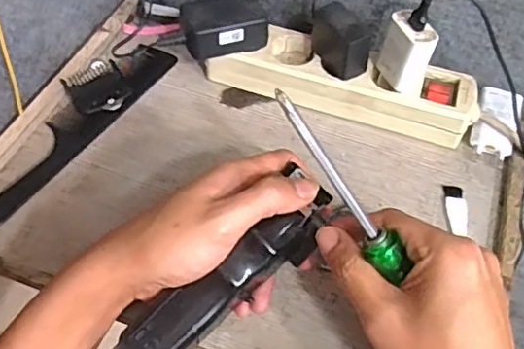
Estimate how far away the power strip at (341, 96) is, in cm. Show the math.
Opposite edges: (207, 59), (466, 130)
Real size ~ 23.5 cm
Size in pixels = sqrt((466 - 207)**2 + (130 - 59)**2) = 269 px
Focal length ~ 580 px
Depth = focal length * real size / size in pixels = 580 * 23.5 / 269 = 50.7 cm
